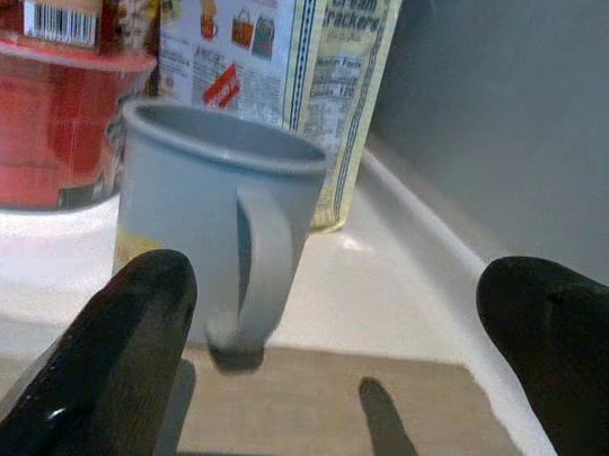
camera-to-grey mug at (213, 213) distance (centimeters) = 14.5
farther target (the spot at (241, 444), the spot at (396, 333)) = spot at (396, 333)
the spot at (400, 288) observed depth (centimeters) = 26.1
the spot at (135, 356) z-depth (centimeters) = 6.8
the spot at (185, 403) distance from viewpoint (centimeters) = 14.8
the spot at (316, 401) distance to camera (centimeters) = 16.3
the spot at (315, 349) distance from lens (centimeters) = 19.0
